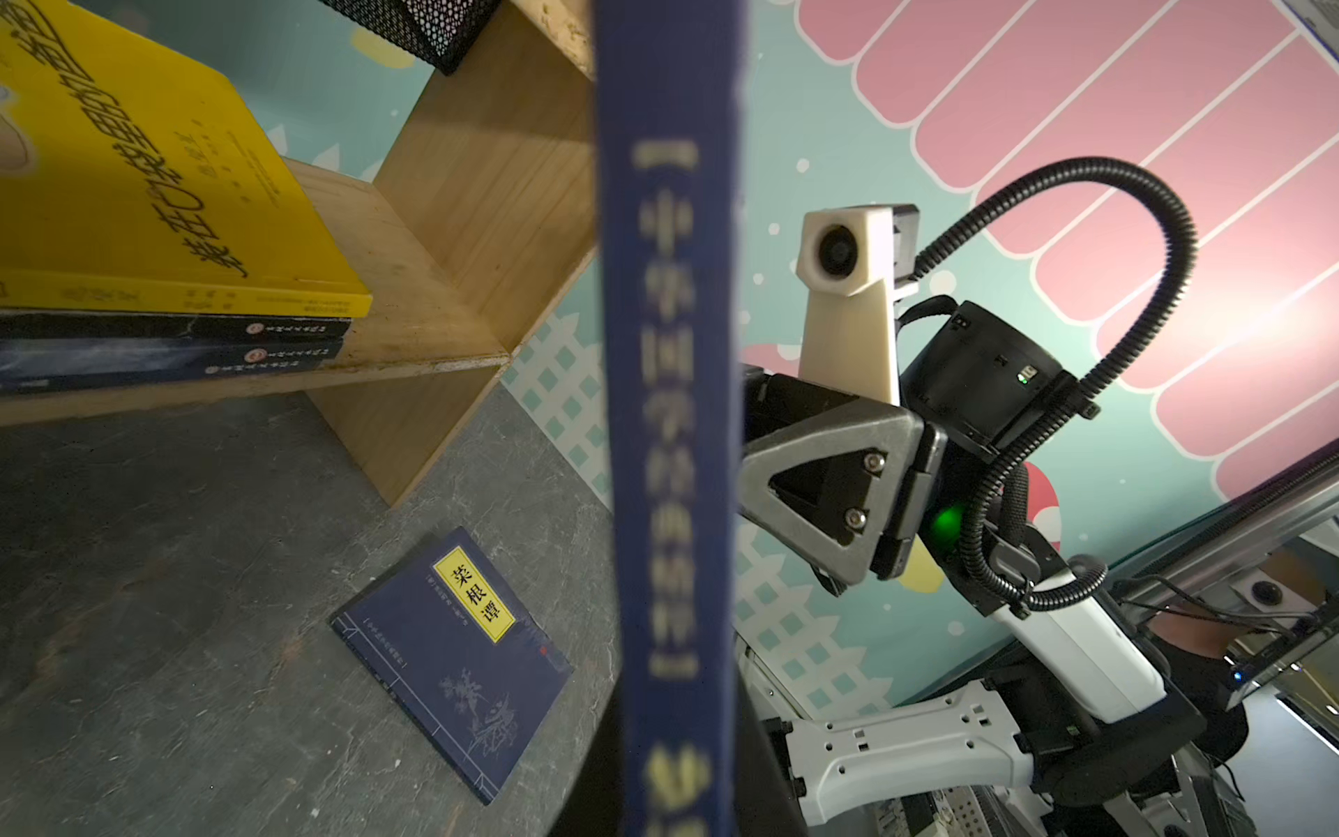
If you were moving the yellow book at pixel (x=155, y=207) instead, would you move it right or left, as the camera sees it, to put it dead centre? right
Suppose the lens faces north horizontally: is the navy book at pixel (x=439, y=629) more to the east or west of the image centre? west
